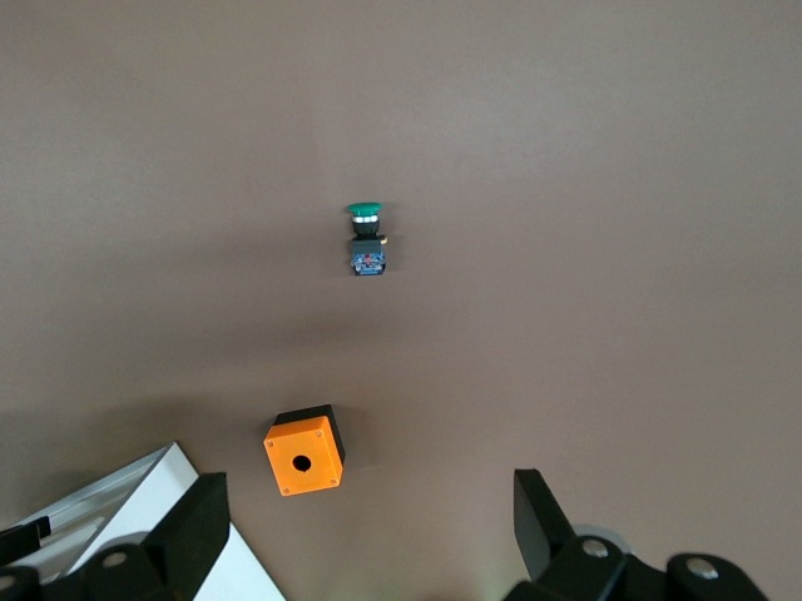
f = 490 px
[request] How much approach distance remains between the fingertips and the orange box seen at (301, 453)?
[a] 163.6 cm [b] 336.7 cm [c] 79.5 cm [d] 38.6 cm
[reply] d
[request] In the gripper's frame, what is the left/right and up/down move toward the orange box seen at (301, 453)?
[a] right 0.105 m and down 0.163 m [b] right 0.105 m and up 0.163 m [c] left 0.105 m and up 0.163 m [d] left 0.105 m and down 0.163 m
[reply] d
